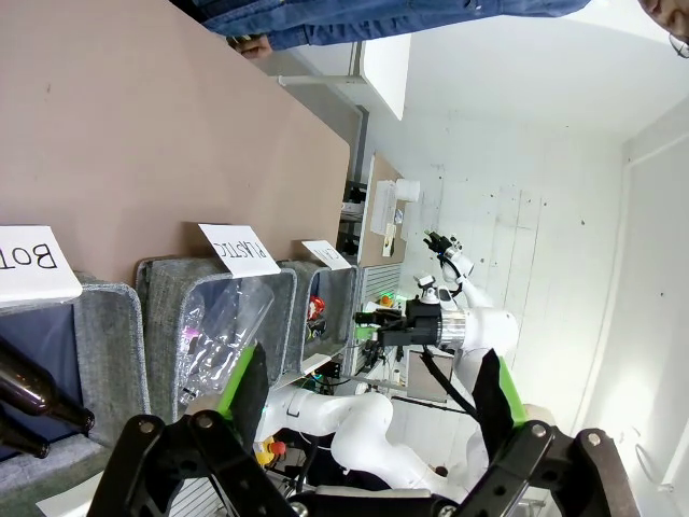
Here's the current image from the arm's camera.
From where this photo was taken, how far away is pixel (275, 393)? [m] 0.981
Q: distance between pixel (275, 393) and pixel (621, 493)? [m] 0.988
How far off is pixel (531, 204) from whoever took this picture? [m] 3.285
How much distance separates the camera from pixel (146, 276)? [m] 0.463
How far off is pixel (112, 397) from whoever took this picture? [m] 0.394
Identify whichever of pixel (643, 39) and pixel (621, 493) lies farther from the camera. pixel (643, 39)
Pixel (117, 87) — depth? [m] 0.373
